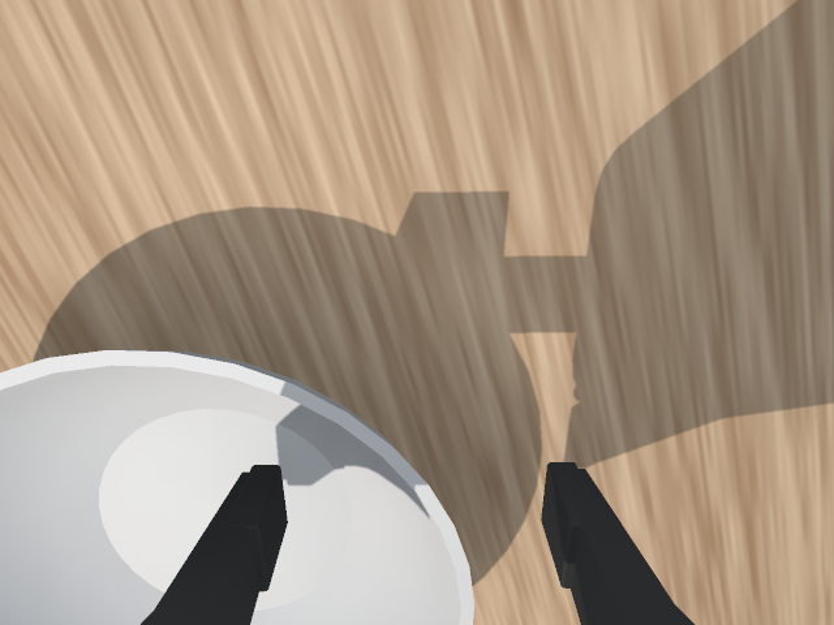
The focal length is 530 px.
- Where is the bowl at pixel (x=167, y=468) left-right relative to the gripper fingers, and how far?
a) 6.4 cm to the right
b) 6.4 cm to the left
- b
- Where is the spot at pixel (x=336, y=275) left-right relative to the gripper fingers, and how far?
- 1.8 cm to the left
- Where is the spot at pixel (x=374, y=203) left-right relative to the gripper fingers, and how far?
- 0.9 cm to the left
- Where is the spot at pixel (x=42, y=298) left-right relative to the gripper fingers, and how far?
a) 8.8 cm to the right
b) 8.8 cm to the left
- b
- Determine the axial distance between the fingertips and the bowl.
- 1.0 cm
